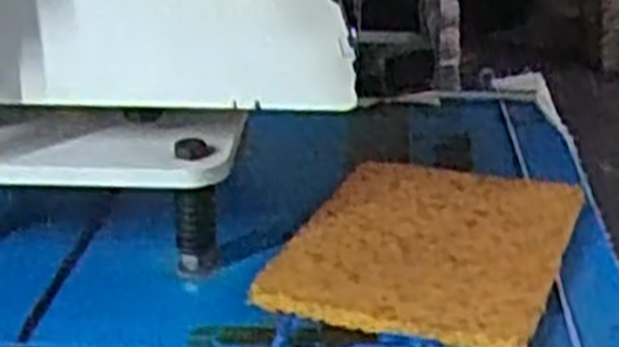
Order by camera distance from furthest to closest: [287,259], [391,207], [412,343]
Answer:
[391,207], [287,259], [412,343]

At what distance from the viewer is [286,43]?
52.0 cm

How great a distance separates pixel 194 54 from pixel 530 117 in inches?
13.39

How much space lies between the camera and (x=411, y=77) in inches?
21.32

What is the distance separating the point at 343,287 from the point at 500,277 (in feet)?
0.265

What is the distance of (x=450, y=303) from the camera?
52.4 cm

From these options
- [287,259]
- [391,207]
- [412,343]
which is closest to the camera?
[412,343]

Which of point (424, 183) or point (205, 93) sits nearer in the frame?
point (205, 93)

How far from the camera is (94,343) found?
0.504 m

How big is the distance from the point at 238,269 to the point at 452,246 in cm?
11.6

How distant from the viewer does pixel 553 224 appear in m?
0.593

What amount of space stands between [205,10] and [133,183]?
9.6 cm

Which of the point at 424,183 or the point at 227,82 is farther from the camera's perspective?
the point at 424,183

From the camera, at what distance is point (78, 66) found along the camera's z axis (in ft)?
1.772

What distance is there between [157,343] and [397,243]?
0.145 meters

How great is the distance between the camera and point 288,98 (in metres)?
0.527

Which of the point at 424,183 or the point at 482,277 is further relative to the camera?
the point at 424,183

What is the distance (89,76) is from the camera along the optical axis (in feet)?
1.764

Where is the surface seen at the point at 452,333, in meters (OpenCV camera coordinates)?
(0.067, 0.075, 0.503)

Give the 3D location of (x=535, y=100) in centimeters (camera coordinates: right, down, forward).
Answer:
(17.0, -5.4, 79.7)

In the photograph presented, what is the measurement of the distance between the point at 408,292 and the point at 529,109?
300 mm

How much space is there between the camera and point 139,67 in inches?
21.14

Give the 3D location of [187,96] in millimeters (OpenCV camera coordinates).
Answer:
(-61, -38, 535)
